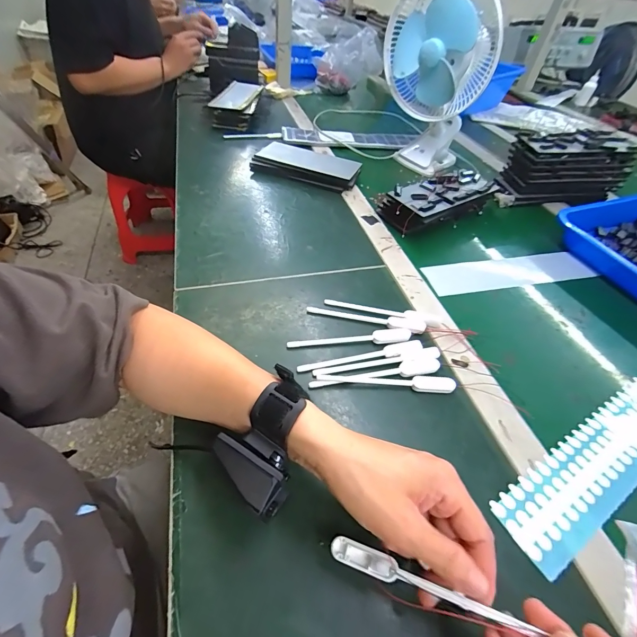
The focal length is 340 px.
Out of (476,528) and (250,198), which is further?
(250,198)

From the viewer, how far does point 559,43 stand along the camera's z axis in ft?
3.86

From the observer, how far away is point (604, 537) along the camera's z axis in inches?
11.77

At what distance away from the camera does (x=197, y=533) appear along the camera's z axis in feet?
0.90

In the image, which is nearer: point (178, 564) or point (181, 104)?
point (178, 564)

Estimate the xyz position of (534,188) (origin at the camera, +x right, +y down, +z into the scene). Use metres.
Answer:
(0.400, -0.245, 0.639)

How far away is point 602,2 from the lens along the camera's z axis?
168.1 cm

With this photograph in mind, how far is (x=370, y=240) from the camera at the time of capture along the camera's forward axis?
546 millimetres

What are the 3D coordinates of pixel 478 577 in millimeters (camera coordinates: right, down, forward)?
(97, 157, 222)

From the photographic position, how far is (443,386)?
0.37m

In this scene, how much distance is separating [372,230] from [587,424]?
0.37 metres

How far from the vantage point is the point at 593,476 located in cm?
33.1

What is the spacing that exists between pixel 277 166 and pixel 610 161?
0.60 m

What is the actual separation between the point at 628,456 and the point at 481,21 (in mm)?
676

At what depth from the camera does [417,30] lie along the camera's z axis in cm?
58.1

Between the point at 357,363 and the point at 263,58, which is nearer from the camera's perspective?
the point at 357,363

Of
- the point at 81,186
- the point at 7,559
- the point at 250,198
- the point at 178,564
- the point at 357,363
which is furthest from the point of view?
the point at 81,186

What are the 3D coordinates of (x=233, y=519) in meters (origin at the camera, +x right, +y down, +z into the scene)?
(-0.069, 0.159, 0.281)

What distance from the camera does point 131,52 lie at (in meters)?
0.91

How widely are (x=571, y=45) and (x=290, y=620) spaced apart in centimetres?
176.5

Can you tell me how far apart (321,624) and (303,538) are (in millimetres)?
51

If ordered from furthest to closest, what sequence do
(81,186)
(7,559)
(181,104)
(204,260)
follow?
(81,186), (181,104), (204,260), (7,559)

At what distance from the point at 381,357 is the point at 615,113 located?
128.8 centimetres
